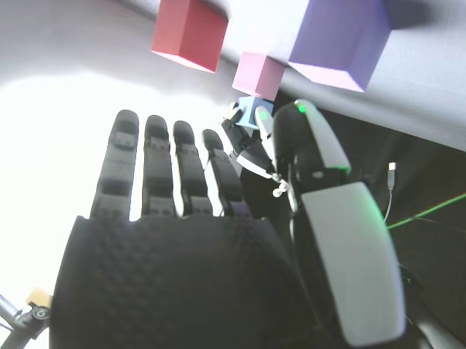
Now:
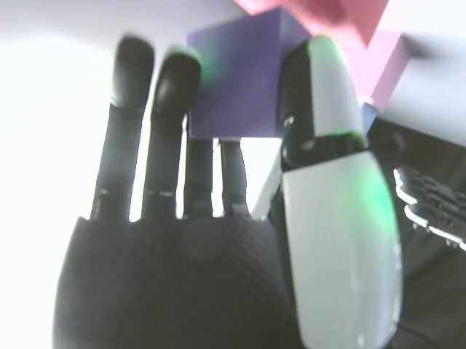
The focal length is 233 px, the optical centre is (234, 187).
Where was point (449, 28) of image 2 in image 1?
[277, 52]
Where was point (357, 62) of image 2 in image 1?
[248, 72]
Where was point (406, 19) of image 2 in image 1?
[259, 49]
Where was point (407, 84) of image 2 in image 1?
[302, 81]
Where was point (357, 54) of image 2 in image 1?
[247, 67]
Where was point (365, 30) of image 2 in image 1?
[208, 64]
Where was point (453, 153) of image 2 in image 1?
[380, 133]
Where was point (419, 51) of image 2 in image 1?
[282, 63]
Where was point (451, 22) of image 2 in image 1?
[274, 50]
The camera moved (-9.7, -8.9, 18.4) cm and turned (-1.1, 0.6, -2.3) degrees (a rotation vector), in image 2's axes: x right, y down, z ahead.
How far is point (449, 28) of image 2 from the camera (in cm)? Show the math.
Match in image 1: (277, 52)
Lens distortion: too large to triangulate
Depth ≈ 16.6 cm
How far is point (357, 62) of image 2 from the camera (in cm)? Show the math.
Match in image 1: (248, 72)
Lens distortion: too large to triangulate
Depth ≈ 23.1 cm
